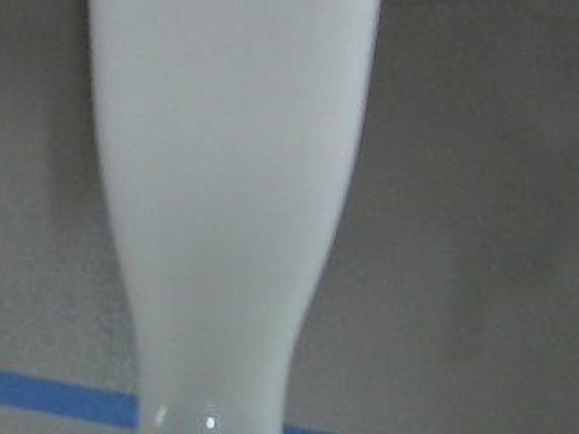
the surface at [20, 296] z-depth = 18.8 cm
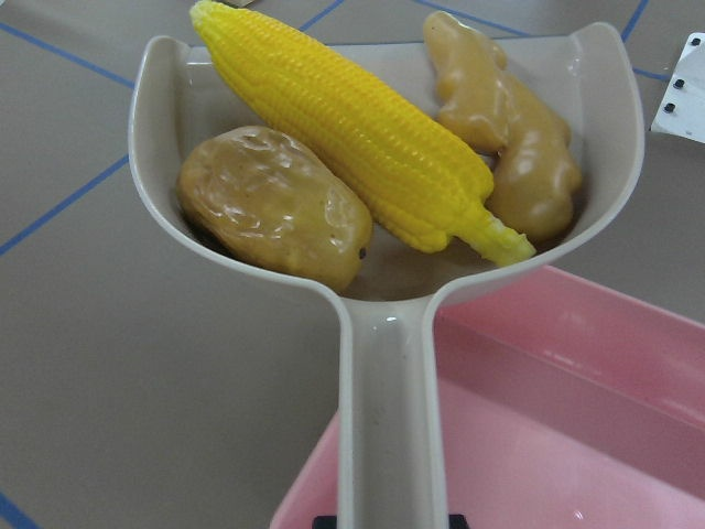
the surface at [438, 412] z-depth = 13.9 cm
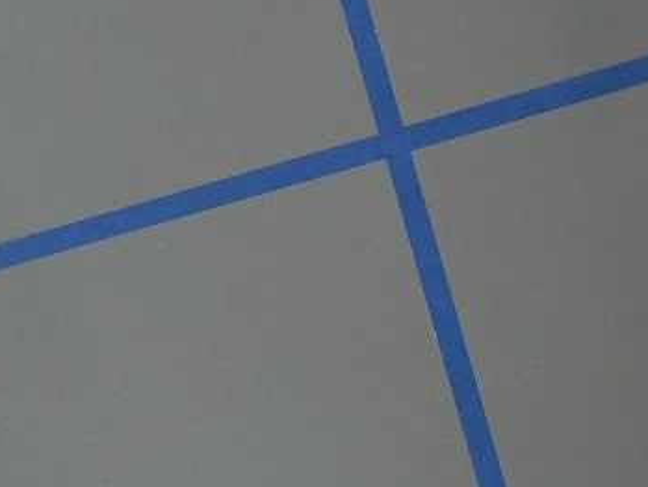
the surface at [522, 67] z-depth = 31.5 cm
